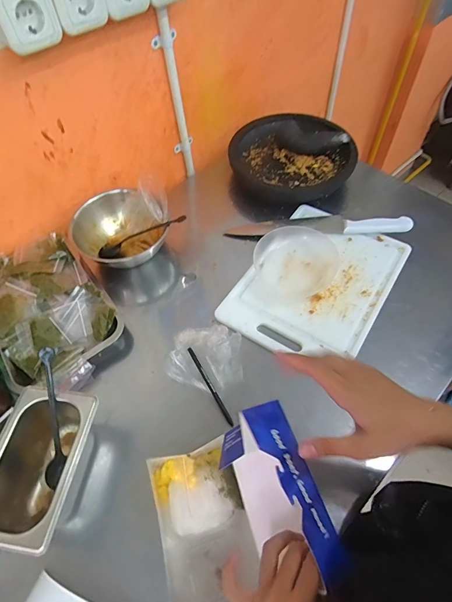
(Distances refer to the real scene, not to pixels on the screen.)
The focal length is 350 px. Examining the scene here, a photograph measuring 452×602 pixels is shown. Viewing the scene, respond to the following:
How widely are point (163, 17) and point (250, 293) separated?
0.545 m

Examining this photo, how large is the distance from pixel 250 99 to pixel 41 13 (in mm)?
606

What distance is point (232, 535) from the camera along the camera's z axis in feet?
1.413

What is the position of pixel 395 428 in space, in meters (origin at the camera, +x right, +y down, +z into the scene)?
(0.155, 0.116, 0.322)

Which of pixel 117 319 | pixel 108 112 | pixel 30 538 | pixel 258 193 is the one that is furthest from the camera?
pixel 258 193

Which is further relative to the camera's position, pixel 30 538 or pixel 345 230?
pixel 345 230

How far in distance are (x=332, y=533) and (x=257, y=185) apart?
0.669m

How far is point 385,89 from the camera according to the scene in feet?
5.177

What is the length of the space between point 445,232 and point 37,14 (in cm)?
87.1

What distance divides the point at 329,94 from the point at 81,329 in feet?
3.747

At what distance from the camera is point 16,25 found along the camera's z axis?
490 millimetres

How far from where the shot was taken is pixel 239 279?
2.212 feet

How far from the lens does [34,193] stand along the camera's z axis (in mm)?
698

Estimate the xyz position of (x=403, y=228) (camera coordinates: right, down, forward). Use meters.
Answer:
(0.361, -0.147, 0.717)

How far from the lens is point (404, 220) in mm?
714

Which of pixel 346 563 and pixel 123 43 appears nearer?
pixel 346 563

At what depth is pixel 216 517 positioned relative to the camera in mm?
441

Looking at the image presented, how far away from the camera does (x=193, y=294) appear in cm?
69.6

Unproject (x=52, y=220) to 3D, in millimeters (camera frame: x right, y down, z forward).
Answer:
(-369, -171, 752)

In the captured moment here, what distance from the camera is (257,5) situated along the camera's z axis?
839mm

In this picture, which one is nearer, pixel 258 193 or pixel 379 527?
pixel 379 527

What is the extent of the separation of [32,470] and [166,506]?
0.206m

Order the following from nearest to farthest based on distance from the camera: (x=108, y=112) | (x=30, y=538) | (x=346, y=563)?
(x=346, y=563) → (x=30, y=538) → (x=108, y=112)
